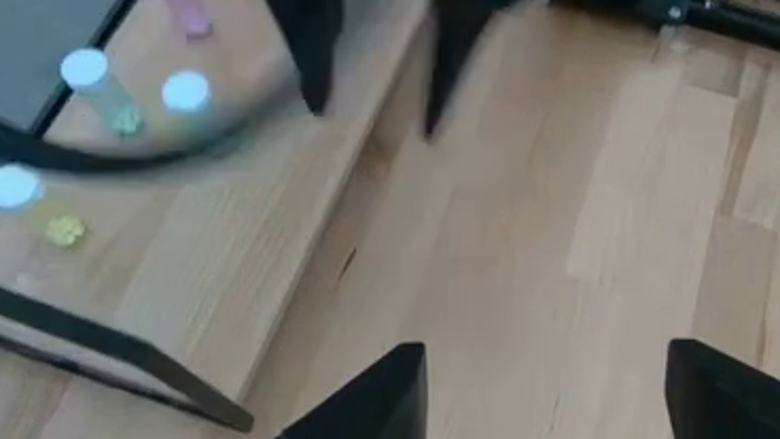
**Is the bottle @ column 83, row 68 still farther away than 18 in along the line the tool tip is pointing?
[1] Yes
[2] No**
2

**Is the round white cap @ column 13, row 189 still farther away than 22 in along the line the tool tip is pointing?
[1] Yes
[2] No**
2

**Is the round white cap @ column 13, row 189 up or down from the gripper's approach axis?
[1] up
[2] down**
2

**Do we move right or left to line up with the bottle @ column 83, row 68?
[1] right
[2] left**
2

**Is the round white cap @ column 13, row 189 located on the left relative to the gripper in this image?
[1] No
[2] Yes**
2

